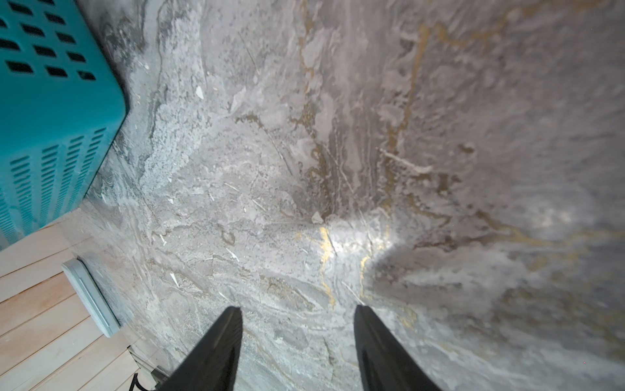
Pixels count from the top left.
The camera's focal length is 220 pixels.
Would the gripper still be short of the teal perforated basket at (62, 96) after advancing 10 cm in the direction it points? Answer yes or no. no
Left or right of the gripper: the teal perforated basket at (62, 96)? left
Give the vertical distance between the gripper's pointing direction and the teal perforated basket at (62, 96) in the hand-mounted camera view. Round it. 8 cm up
